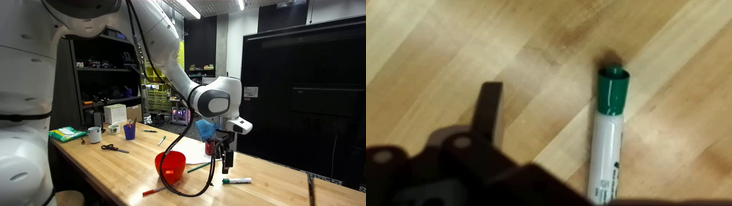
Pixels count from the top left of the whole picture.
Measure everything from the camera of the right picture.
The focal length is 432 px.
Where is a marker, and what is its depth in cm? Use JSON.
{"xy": [606, 147], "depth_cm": 25.3}
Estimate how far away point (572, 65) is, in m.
0.251
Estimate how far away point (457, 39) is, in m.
0.241
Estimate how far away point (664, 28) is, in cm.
24.7
